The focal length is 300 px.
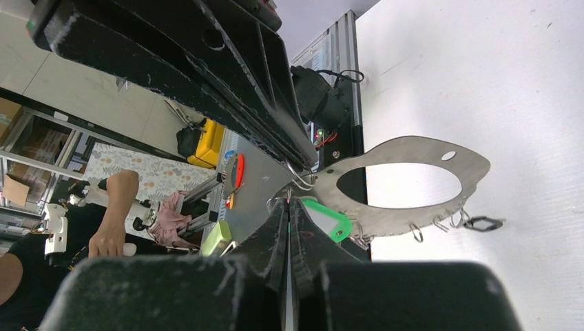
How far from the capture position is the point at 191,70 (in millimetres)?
130

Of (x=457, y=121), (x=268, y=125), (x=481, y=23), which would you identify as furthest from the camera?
(x=481, y=23)

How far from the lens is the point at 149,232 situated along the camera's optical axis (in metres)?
1.036

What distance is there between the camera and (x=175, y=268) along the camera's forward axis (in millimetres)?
33

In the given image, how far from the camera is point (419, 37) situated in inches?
19.83

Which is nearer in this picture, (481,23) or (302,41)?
(481,23)

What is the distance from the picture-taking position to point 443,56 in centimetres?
44.9

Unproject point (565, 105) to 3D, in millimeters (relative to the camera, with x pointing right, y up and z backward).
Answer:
(285, 65, -308)

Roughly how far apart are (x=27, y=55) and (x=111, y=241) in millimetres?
2129

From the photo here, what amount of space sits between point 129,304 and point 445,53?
0.524 m

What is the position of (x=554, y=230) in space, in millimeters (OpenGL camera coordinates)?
(248, -59, -278)

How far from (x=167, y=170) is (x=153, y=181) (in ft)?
0.467

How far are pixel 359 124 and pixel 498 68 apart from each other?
0.731 feet

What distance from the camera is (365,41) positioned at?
62.0cm

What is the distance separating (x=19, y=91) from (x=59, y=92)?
221 millimetres

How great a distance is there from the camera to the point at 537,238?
0.285m

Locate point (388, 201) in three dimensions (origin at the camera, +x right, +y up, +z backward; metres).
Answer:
(0.139, -0.048, -0.432)

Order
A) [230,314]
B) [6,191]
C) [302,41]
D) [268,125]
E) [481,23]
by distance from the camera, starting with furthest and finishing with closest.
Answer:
[6,191], [302,41], [481,23], [268,125], [230,314]

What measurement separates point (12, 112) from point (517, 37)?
9.022ft

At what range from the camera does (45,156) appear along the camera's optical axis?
7.327 feet

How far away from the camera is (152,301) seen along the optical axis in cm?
3.0

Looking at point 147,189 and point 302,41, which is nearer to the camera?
point 302,41

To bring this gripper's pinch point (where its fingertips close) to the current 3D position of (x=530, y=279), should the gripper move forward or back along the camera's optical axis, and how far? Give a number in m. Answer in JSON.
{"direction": "forward", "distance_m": 0.129}

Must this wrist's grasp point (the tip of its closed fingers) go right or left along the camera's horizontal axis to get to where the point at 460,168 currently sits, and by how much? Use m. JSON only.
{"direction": "right", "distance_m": 0.108}

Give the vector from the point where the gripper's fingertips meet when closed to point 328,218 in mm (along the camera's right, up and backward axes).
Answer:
(23, -11, -25)

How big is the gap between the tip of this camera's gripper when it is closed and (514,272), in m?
0.273

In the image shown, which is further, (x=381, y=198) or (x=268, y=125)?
(x=381, y=198)
